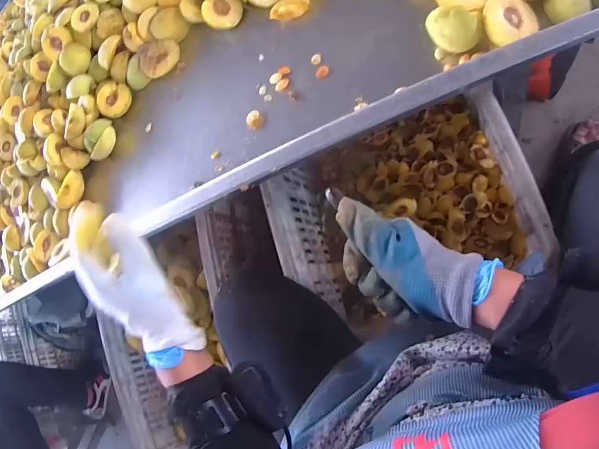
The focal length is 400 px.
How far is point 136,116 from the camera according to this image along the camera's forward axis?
592 millimetres

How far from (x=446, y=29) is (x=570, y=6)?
0.470 ft

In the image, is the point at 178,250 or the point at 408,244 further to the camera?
the point at 178,250

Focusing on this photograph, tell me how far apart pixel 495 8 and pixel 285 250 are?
41.4cm

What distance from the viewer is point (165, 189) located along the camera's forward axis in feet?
1.72

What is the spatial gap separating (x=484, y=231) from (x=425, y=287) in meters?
0.35

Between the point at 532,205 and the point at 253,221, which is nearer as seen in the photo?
the point at 532,205

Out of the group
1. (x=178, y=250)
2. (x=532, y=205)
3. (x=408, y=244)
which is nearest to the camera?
(x=408, y=244)

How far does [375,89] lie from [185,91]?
0.937 ft

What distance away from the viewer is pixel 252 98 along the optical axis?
0.48m

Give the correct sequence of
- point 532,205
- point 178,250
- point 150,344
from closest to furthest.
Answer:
point 150,344
point 532,205
point 178,250

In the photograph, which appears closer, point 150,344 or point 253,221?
point 150,344

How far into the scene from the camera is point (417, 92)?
333 mm

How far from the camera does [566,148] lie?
640 mm

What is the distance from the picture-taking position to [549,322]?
0.24 meters

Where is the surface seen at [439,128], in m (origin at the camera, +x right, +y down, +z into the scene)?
(0.240, -0.164, 0.644)

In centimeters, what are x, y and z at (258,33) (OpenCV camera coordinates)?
(-6.0, -25.7, 49.9)

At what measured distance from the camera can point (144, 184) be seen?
0.55 metres

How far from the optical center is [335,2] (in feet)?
1.49

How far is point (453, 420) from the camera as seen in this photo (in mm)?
301

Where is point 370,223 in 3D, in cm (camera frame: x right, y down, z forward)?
(5.8, -0.1, 32.4)

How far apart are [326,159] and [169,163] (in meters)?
0.34

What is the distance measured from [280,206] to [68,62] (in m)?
0.47
